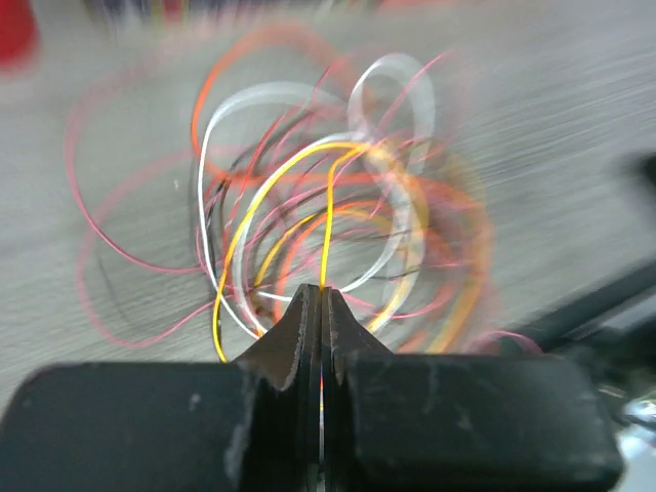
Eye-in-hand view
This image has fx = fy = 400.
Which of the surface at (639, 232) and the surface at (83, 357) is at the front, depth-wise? Going with the surface at (83, 357).
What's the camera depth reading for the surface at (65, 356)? Its depth is about 21.6 centimeters.
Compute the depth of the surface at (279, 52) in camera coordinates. I'd say 24.7 centimeters.
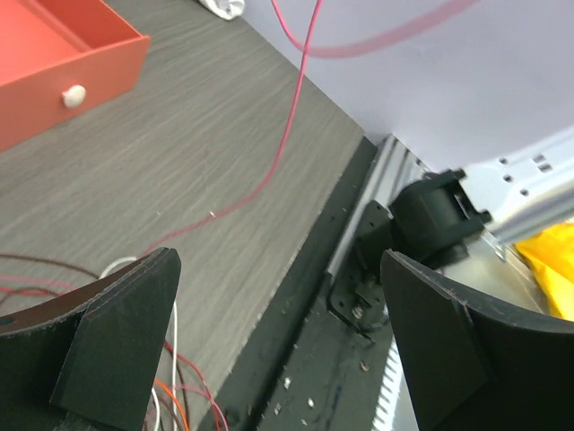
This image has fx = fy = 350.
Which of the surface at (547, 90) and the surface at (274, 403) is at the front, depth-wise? Going with the surface at (274, 403).
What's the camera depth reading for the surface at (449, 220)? Its depth is about 32.5 centimeters.
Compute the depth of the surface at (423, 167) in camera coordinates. I'd say 66.9 centimeters.
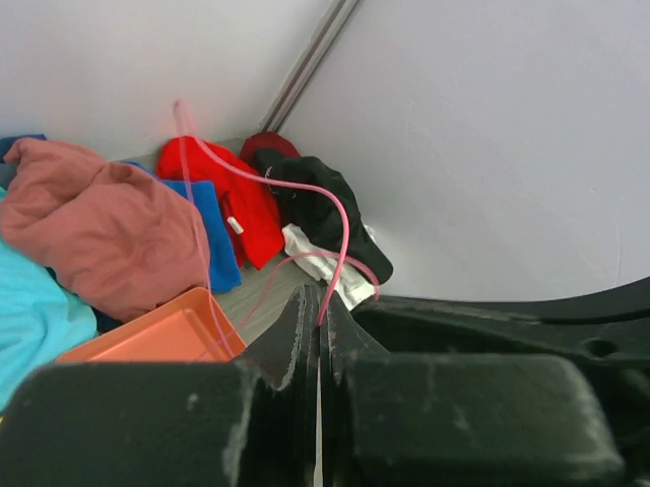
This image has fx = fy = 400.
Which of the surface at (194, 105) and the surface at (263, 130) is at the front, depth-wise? Going with the surface at (194, 105).
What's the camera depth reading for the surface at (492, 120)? Its depth is about 55.6 centimeters.
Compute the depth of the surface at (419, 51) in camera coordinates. I'd say 58.3 centimeters.
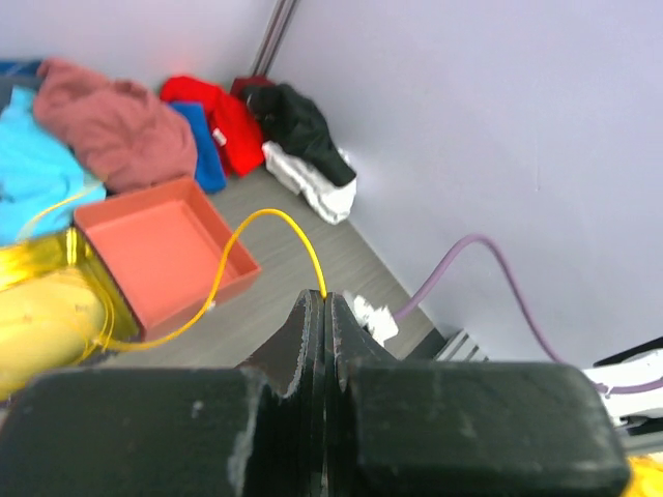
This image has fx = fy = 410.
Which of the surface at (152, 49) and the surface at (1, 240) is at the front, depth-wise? Going with the surface at (1, 240).
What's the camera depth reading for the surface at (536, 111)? Its depth is about 60.8 centimeters.
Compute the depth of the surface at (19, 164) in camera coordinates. I'd say 51.5 centimeters.
